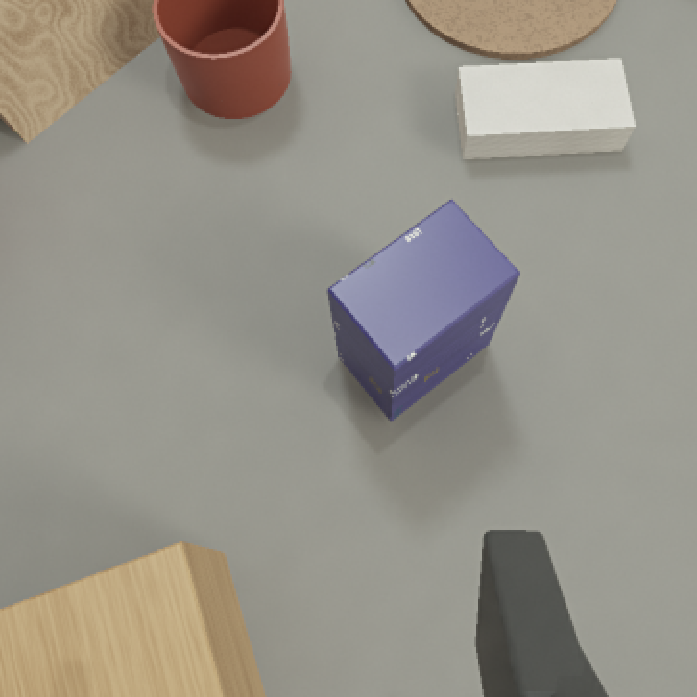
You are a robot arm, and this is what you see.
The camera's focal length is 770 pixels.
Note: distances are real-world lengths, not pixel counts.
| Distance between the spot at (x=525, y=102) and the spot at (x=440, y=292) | 11.5 centimeters |
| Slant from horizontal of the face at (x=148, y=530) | 0 degrees |
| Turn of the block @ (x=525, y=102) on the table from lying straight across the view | 3 degrees |
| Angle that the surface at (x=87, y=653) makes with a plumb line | 90 degrees |
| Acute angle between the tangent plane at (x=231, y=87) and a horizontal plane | 88 degrees |
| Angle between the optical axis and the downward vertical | 17 degrees |
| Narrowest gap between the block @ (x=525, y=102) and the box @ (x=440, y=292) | 5.4 centimeters |
